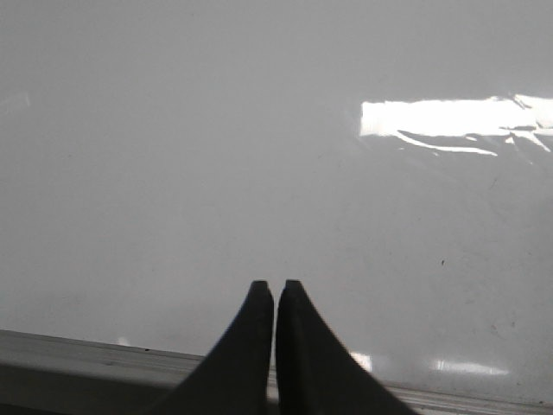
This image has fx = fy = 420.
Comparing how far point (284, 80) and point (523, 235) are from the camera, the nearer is point (523, 235).
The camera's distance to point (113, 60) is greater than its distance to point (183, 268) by 5.6 cm.
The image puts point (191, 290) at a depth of 26.1 cm.
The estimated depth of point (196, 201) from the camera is 27.8 cm.
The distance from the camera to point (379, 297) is 24.8 cm.
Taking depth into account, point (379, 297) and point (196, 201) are 12.9 cm apart.
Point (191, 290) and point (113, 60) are 18.3 cm apart.
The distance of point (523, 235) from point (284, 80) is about 18.0 cm.
